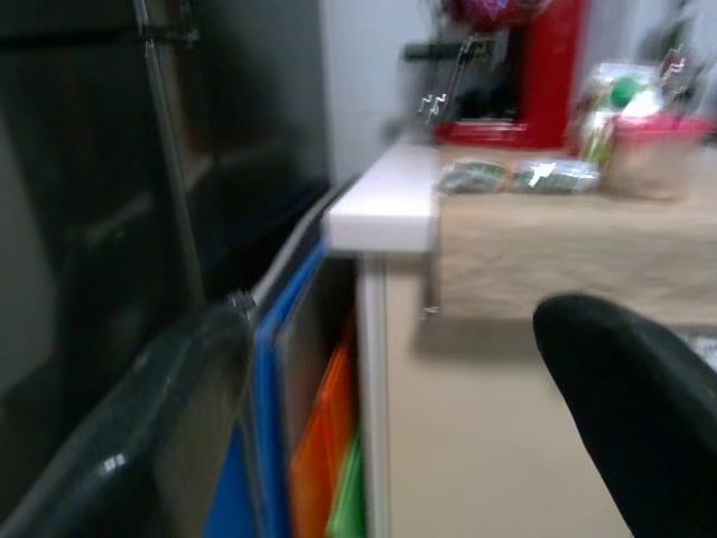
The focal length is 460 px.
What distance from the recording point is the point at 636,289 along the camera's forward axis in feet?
1.160

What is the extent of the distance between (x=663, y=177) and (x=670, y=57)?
0.468 m

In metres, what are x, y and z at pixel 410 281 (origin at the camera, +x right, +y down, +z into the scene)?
(0.043, 0.012, 0.421)

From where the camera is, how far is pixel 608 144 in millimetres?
407

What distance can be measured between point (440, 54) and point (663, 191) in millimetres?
472

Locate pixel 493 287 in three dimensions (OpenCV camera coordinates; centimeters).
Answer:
(10.6, 1.5, 37.2)

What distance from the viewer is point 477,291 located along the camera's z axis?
1.234ft

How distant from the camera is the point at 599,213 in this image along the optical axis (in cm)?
36.9

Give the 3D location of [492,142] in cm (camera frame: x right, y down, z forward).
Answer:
(20.0, -19.6, 70.7)

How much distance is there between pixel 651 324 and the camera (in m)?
0.076

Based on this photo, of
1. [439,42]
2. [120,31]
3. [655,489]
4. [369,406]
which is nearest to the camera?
[655,489]

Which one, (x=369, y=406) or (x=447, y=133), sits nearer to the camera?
(x=369, y=406)

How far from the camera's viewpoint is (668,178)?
0.373 m

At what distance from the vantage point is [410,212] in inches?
15.04

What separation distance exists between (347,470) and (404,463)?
7.1cm

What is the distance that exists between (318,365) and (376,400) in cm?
7.3

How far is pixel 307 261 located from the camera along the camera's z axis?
1.608 ft

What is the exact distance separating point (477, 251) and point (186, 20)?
31.5 cm

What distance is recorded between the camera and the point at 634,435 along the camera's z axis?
7.0 centimetres

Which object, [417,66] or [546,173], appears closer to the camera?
[546,173]

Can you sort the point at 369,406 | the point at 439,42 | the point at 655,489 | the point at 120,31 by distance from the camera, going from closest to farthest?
the point at 655,489, the point at 120,31, the point at 369,406, the point at 439,42

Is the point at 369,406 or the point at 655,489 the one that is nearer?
the point at 655,489

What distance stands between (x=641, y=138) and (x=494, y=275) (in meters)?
0.162
